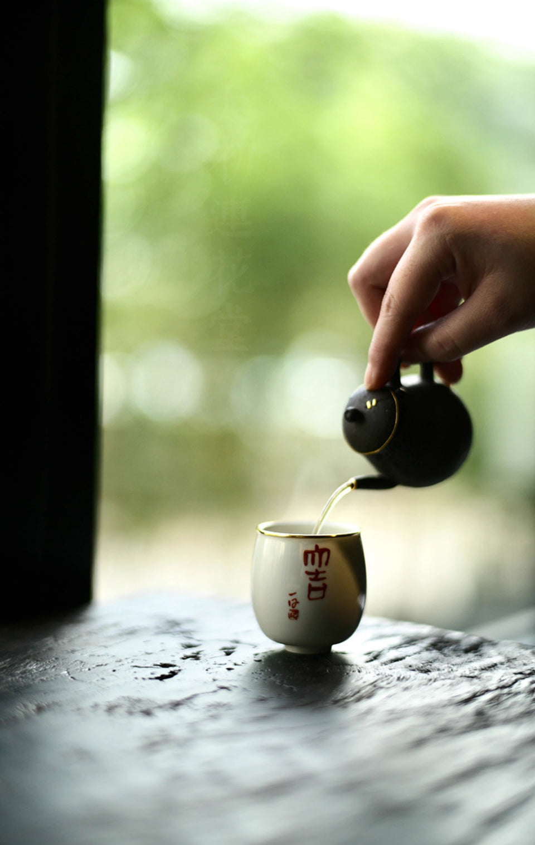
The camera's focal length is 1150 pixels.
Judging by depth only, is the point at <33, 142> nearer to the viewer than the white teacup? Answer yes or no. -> No.
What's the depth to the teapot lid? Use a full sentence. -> The distance from the camera to the teapot lid is 569 mm.
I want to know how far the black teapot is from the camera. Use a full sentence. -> The camera sees the black teapot at a depth of 565 mm.
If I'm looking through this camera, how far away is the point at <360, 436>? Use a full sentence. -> From the lens, the point at <360, 436> is about 574 mm away.
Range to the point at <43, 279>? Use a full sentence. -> The estimated depth of the point at <43, 279> from the camera is 681 mm.
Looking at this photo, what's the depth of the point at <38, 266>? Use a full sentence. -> The camera sees the point at <38, 266> at a depth of 678 mm.
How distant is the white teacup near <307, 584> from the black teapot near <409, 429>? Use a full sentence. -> From the black teapot near <409, 429> to the white teacup near <307, 584> it is 90 mm.
